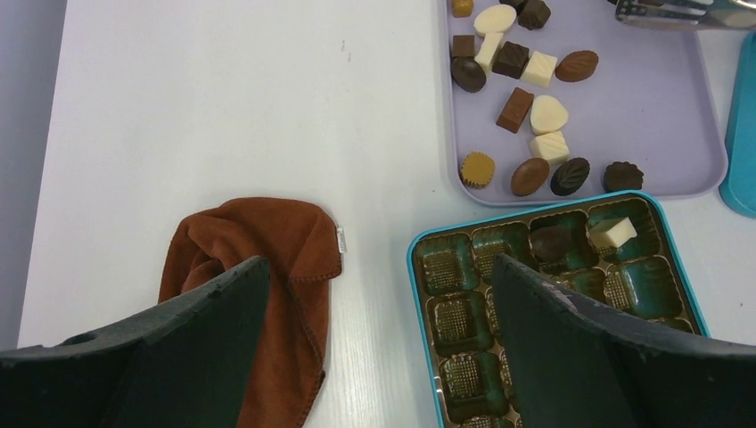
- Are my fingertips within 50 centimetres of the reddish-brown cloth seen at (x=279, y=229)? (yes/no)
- yes
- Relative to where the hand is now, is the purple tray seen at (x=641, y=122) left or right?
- right
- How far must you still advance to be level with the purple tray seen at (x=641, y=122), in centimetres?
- 19 centimetres
